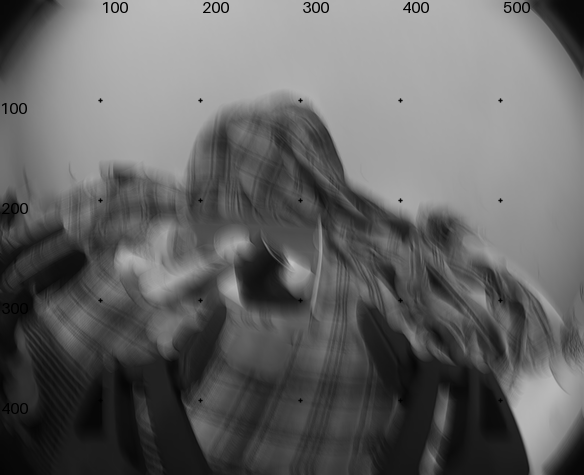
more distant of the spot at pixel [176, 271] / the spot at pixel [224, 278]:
the spot at pixel [224, 278]
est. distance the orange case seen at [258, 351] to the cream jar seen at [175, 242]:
17.9cm
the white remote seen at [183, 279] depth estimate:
21.9cm
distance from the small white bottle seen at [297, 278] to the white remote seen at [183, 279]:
12.3cm
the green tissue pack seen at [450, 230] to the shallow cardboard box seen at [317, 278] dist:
26.8cm
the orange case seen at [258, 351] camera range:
18.4cm
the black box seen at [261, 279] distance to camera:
22.3cm
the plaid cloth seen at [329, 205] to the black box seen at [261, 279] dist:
18.1cm
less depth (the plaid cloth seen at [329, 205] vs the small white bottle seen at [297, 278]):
the small white bottle
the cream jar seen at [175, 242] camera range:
26.9cm
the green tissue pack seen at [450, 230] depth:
31.9cm
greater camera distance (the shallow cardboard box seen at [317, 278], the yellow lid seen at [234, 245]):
the yellow lid
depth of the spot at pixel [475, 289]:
25.5cm
